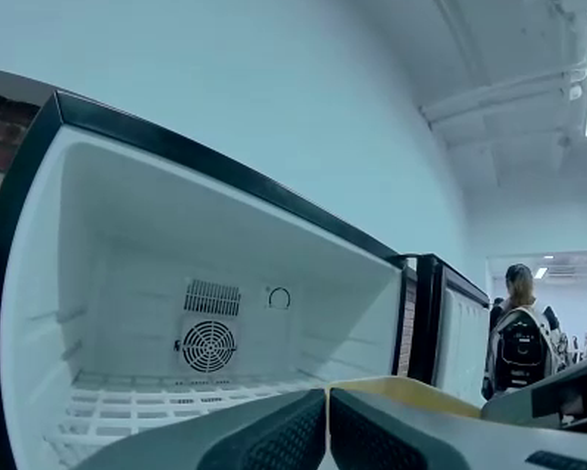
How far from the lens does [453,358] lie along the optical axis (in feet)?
0.880

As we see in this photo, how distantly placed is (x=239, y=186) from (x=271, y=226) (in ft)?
0.167

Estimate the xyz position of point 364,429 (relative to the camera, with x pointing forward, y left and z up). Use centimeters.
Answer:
(6.3, -2.6, -7.5)

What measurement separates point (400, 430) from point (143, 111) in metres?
0.586

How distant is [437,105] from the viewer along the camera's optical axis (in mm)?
1510

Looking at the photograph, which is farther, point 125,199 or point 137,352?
point 137,352

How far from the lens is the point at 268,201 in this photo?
18.4 cm

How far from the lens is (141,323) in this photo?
275 millimetres

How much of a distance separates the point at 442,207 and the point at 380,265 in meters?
1.742

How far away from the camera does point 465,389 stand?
0.323 metres

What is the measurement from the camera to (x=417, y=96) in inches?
63.52

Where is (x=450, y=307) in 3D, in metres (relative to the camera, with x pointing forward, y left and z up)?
(0.264, -0.230, -0.099)

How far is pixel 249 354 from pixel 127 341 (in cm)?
19.6

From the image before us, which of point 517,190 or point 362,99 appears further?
point 517,190

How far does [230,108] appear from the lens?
531 mm

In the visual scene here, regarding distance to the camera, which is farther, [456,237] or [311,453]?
[456,237]

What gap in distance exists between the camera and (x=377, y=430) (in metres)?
0.057

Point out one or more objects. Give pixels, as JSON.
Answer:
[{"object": "container", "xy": [417, 395]}]
